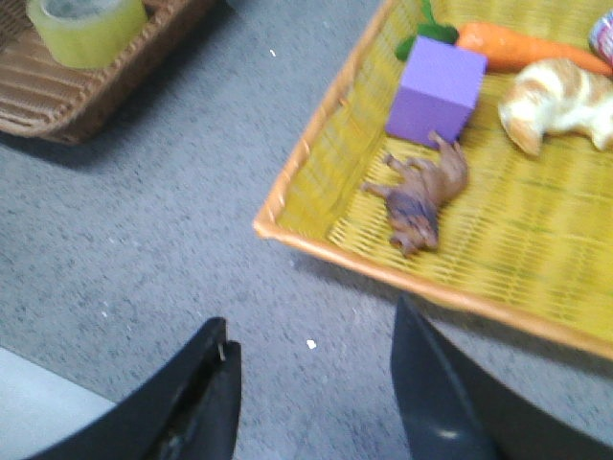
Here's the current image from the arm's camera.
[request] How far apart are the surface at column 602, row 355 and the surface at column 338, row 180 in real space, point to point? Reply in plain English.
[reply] Straight-line distance, the surface at column 602, row 355 to the surface at column 338, row 180: 20.6 cm.
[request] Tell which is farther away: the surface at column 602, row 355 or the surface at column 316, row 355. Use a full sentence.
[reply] Looking at the surface at column 602, row 355 and the surface at column 316, row 355, the one further back is the surface at column 316, row 355.
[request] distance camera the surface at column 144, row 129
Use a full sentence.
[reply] The distance from the camera to the surface at column 144, row 129 is 46.3 cm.
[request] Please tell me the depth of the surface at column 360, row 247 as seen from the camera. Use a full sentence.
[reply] Along the camera's viewing axis, the surface at column 360, row 247 is 36.0 cm out.
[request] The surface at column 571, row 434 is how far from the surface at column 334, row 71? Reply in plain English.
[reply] Straight-line distance, the surface at column 334, row 71 to the surface at column 571, row 434: 46.6 cm.
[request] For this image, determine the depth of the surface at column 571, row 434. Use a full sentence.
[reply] From the lens, the surface at column 571, row 434 is about 6.3 cm away.
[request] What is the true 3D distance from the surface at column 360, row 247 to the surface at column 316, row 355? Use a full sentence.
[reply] The distance of the surface at column 360, row 247 from the surface at column 316, row 355 is about 8.6 cm.
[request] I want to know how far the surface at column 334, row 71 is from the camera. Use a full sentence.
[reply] From the viewpoint of this photo, the surface at column 334, row 71 is 49.2 cm away.
